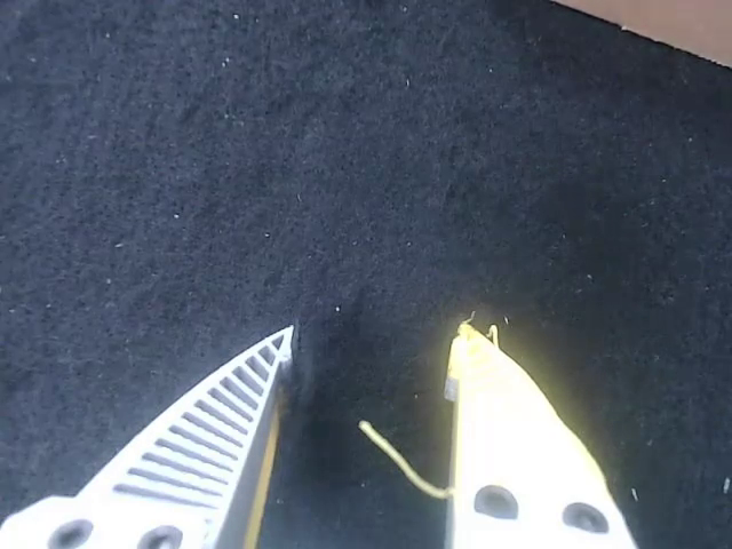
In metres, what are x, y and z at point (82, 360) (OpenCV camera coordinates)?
(-0.080, 0.028, 0.155)

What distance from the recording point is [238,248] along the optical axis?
0.163 m

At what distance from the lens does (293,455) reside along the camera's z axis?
150mm

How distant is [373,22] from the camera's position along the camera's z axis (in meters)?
0.180

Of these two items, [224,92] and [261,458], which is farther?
[224,92]

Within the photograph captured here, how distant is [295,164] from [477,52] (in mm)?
74

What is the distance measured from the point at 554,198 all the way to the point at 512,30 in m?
0.062

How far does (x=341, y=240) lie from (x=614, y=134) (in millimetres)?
98

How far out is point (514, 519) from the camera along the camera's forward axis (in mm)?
73

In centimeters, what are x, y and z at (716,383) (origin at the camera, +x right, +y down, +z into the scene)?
(11.0, 3.5, 15.8)

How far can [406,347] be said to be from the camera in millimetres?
158

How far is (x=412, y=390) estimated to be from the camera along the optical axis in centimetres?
15.5

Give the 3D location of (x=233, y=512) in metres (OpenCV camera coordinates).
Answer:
(-0.020, 0.042, 0.089)

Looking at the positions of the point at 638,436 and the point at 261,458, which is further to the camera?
the point at 638,436

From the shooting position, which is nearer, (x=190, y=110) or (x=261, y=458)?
(x=261, y=458)

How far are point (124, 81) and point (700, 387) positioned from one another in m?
0.207

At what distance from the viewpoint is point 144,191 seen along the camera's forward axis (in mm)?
167

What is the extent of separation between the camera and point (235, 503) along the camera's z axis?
0.090 metres

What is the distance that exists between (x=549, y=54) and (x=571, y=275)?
77 millimetres

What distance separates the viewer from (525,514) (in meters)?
0.073

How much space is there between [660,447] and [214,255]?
0.145 m
